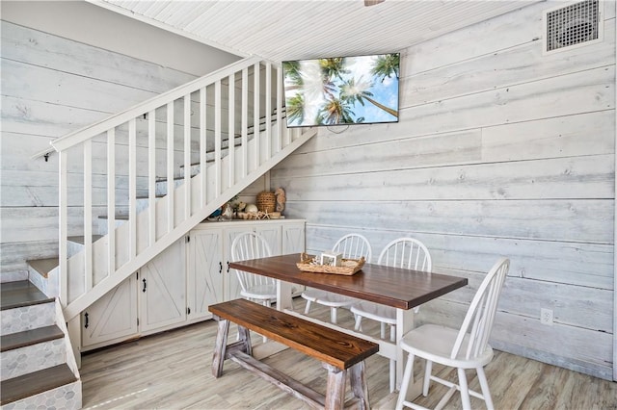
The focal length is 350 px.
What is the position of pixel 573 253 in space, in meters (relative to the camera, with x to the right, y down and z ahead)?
(1.90, 0.35, 2.51)

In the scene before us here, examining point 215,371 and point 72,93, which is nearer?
point 215,371

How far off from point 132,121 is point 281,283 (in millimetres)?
1726

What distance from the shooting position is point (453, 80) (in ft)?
10.2

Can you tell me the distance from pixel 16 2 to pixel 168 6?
1310 millimetres

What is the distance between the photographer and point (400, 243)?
346 cm

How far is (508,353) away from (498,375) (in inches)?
17.6

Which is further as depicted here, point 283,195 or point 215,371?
point 283,195

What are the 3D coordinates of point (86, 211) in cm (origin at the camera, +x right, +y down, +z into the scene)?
(-160, 4, 251)

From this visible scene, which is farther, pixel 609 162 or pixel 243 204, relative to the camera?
pixel 243 204

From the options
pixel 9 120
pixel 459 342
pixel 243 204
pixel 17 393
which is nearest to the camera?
pixel 459 342

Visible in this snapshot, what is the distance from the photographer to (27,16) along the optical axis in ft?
9.75

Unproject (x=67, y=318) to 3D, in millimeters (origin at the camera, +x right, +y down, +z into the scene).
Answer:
(-1705, 803, 2480)

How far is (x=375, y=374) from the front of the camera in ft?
8.09

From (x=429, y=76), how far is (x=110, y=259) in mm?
3168

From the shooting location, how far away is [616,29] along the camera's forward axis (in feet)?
7.70

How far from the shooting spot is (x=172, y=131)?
2.97m

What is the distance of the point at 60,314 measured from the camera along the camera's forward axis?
2.39 metres

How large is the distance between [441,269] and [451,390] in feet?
4.39

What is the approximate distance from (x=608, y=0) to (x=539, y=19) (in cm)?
40

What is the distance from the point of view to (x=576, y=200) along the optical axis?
2506 millimetres

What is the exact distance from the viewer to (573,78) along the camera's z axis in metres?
2.53

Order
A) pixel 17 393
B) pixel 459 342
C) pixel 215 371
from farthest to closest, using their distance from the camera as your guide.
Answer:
1. pixel 215 371
2. pixel 17 393
3. pixel 459 342
